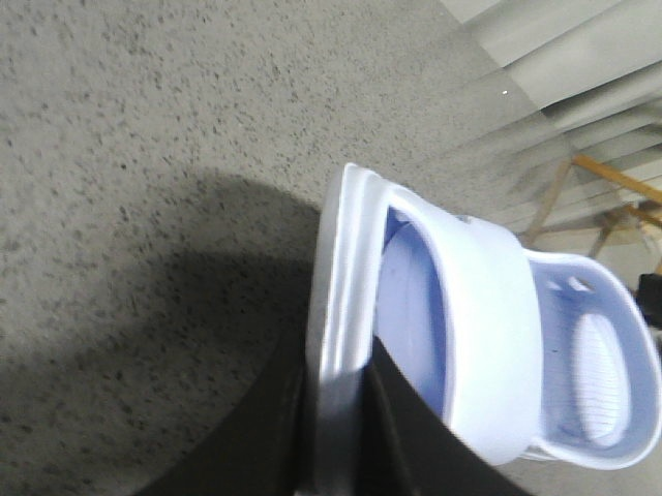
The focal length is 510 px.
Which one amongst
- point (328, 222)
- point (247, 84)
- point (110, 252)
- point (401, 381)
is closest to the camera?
point (401, 381)

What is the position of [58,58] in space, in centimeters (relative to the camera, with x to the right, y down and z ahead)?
(-8.5, -5.3, 16.0)

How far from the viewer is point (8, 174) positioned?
138 millimetres

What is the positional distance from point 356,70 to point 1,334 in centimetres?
25.6

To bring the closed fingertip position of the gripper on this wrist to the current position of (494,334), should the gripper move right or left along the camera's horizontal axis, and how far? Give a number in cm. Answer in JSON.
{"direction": "right", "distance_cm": 4.7}

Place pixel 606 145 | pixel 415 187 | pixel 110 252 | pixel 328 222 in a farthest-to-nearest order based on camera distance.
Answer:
pixel 606 145 > pixel 415 187 > pixel 110 252 > pixel 328 222

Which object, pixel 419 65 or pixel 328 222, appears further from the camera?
pixel 419 65

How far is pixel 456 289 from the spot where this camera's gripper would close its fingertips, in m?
0.044

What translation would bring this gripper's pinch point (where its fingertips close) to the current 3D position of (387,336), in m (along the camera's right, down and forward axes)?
(0.019, 0.003, 0.051)

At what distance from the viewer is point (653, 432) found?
20.4 cm

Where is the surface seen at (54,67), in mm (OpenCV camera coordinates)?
(-85, -49, 158)

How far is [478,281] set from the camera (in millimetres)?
148

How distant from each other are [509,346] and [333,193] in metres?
0.073

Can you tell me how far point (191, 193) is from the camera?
0.611 ft

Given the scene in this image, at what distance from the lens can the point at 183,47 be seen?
0.676ft

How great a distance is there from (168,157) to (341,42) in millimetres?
177

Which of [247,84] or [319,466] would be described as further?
[247,84]

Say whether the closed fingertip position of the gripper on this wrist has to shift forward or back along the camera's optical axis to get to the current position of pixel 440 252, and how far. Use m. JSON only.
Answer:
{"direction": "forward", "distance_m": 0.024}

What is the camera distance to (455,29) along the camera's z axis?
0.548 meters

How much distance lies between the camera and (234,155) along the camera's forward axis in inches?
8.28

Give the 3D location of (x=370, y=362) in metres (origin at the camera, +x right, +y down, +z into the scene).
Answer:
(0.008, 0.026, 0.098)

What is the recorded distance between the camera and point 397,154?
0.338m

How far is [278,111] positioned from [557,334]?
0.168 m

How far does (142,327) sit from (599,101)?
2.886ft

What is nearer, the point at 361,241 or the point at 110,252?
the point at 361,241

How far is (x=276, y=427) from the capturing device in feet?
0.249

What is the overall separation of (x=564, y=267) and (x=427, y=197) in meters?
0.131
